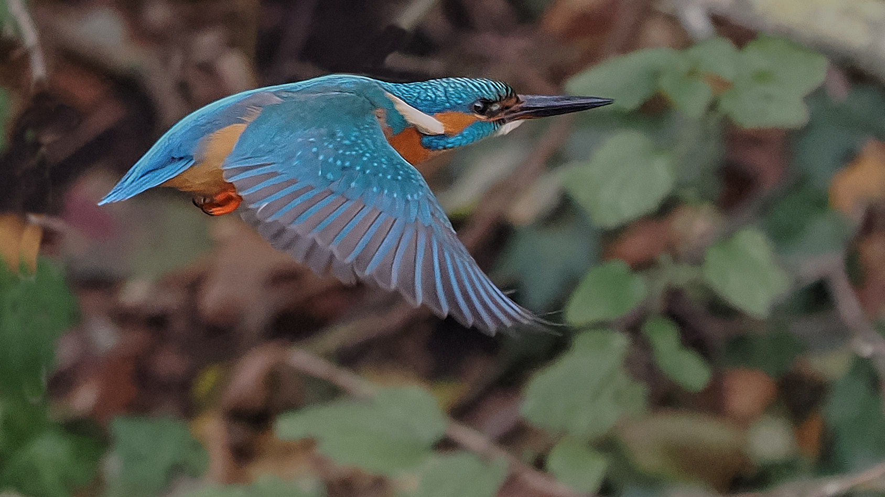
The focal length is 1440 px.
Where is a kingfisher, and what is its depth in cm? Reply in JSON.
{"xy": [351, 177], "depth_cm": 45.5}
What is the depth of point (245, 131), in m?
0.454
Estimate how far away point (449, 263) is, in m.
0.437
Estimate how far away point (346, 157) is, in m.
0.457
